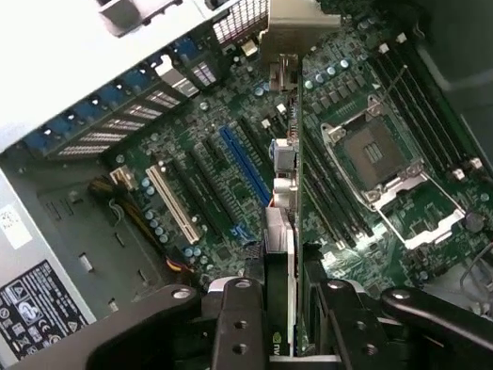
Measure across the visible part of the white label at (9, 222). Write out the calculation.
Actual size ≈ 2.7 cm
Endpoints: (1, 209), (24, 244)
Size in the image = √((24 - 1)² + (244 - 209)²) = 42 px
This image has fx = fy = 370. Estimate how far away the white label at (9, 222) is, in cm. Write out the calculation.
Depth = focal length × actual size / size in the image = 370 × 2.7 / 42 = 23.8 cm
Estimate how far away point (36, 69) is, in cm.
38.8
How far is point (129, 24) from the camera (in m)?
0.388
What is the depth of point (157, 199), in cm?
37.2
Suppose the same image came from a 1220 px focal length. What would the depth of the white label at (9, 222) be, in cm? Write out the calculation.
Depth = focal length × actual size / size in the image = 1220 × 2.7 / 42 = 78.4 cm
